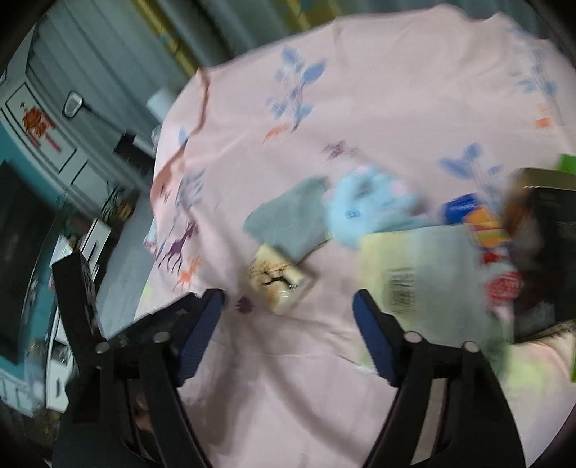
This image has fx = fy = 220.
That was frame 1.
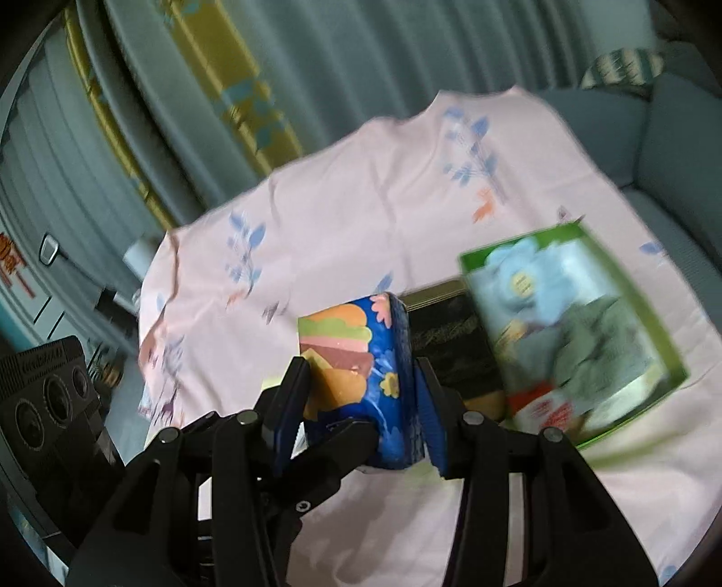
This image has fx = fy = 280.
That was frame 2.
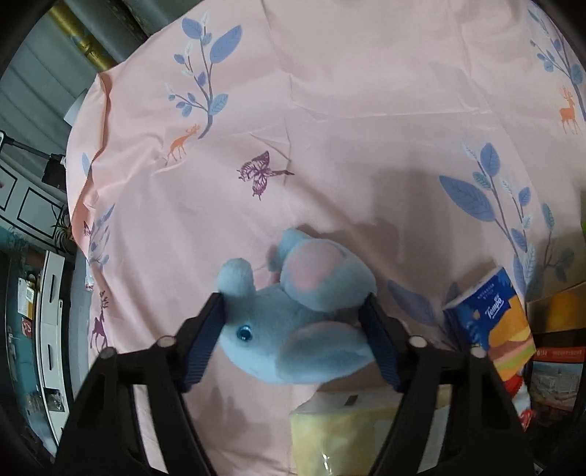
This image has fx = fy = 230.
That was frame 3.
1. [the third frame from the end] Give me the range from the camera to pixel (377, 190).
Approximately 19 centimeters.
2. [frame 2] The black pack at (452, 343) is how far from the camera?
About 24 centimeters from the camera.
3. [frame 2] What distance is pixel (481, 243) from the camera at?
That's 43 centimeters.
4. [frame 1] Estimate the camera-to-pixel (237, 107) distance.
It's roughly 50 centimeters from the lens.
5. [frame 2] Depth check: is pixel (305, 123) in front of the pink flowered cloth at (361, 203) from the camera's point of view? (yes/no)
no
